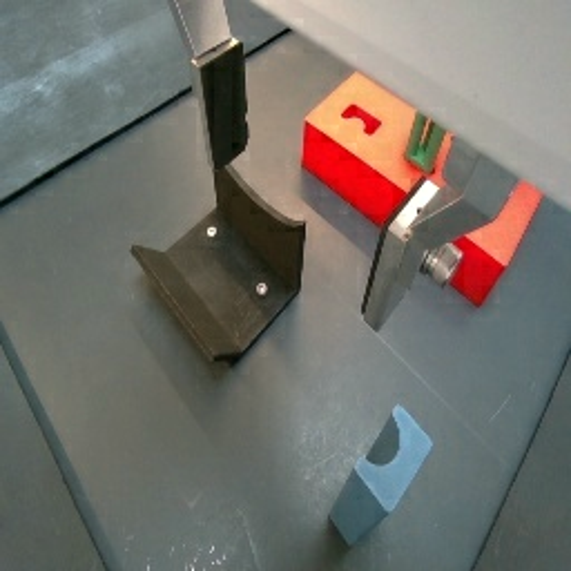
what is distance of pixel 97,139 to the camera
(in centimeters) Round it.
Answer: In this image, the depth of pixel 97,139 is roughly 43 centimeters.
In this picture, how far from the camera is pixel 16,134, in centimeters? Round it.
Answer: The z-distance from the camera to pixel 16,134 is 39 centimeters.
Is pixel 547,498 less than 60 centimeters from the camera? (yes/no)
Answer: Yes
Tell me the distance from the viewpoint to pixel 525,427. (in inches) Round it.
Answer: The z-distance from the camera to pixel 525,427 is 11 inches.
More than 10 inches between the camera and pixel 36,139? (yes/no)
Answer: Yes
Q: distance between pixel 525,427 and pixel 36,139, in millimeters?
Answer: A string stretched from pixel 525,427 to pixel 36,139 would measure 546 millimeters.
